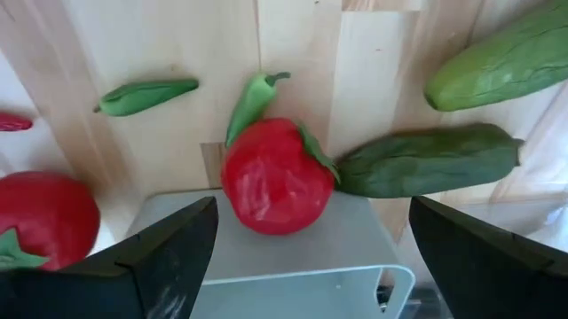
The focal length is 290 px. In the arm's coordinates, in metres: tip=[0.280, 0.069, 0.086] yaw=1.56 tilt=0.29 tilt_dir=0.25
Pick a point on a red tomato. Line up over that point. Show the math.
Red tomato: pixel (277, 182)
Spot straight below the gripper: (300, 137)
Offset right in the image ≈ -0.014 m
Offset up in the image ≈ -0.014 m
Image right, in the arm's axes = (cos(yaw), sin(yaw)) = (cos(1.56), sin(1.56)) = (0.011, 1.000)
Image up, in the arm's axes = (-sin(yaw), cos(yaw)) = (-1.000, 0.011)
Move = offset right × image right + offset up × image up = -0.014 × (0.011, 1.000) + (-0.014) × (-1.000, 0.011) = (0.014, -0.014) m
Target = tip + move = (0.280, 0.069) + (0.014, -0.014) = (0.294, 0.055) m
Length of the move = √(0.014² + (-0.014)²) = 0.01980 m
Lined up already (within 0.02 m)? 0.01980 < 0.02, so yes
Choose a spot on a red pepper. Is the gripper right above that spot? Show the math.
Red pepper: pixel (12, 122)
Spot straight below the gripper: (300, 137)
Offset right in the image ≈ -0.165 m
Offset up in the image ≈ 0.000 m
Image right, in the arm's axes = (cos(yaw), sin(yaw)) = (cos(1.56), sin(1.56)) = (0.011, 1.000)
Image up, in the arm's axes = (-sin(yaw), cos(yaw)) = (-1.000, 0.011)
Move = offset right × image right + offset up × image up = -0.165 × (0.011, 1.000) + 0.000 × (-1.000, 0.011) = (-0.002, -0.165) m
Target = tip + move = (0.280, 0.069) + (-0.002, -0.165) = (0.278, -0.096) m
Length of the move = √((-0.002)² + (-0.165)²) = 0.165 m
Lined up (within 0.02 m)? 0.165 ≥ 0.02, so no
